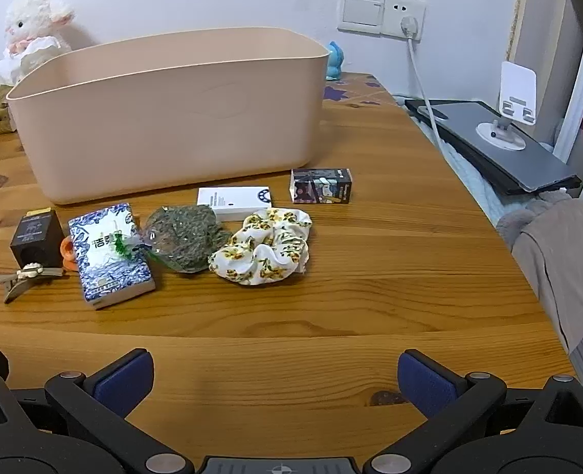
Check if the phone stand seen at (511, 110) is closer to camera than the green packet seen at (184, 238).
no

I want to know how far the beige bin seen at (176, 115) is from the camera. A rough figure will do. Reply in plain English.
About 27 centimeters from the camera.

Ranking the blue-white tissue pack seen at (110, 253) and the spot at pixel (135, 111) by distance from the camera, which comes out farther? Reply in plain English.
The spot at pixel (135, 111) is the more distant one.

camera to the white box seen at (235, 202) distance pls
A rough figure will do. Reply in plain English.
About 29 centimeters.

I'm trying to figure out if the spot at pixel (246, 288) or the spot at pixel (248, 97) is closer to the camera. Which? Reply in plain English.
That's the spot at pixel (246, 288).

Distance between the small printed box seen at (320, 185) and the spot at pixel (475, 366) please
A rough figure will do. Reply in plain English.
approx 18 centimeters

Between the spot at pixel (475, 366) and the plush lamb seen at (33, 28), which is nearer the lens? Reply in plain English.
The closer one is the spot at pixel (475, 366).

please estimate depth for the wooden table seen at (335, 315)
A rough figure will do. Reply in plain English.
The camera is 23 centimeters from the wooden table seen at (335, 315).

